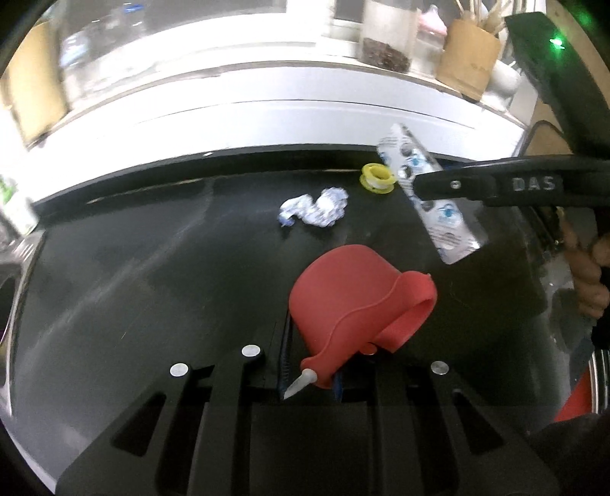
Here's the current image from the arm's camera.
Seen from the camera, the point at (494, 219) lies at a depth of 34.3 cm.
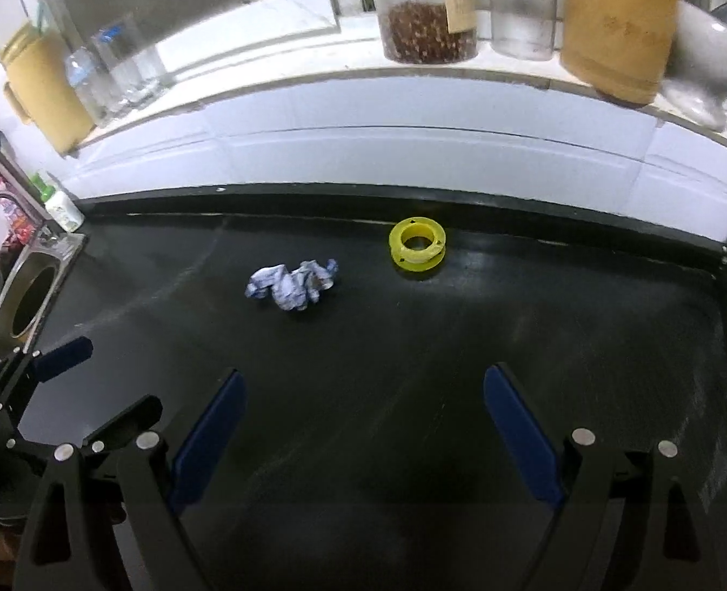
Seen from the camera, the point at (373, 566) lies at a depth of 19.6 cm.
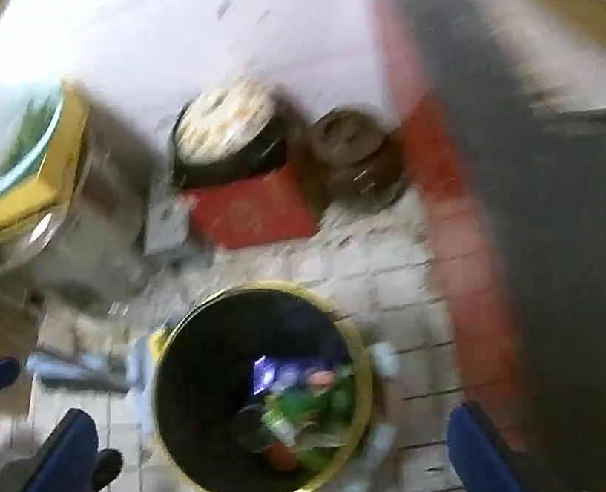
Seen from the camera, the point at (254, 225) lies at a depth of 102.6 cm.
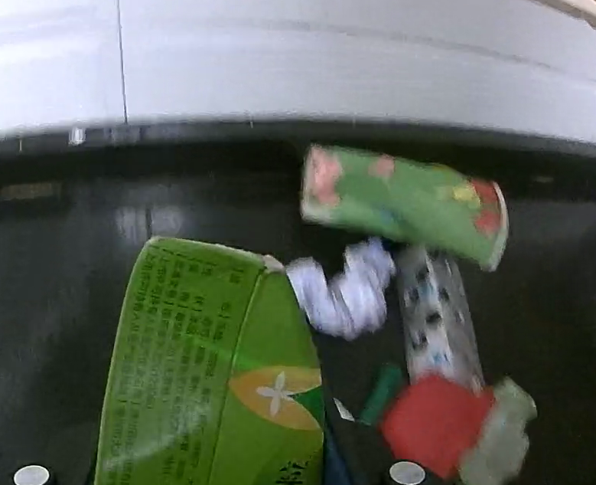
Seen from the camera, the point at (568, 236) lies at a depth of 39.2 cm.
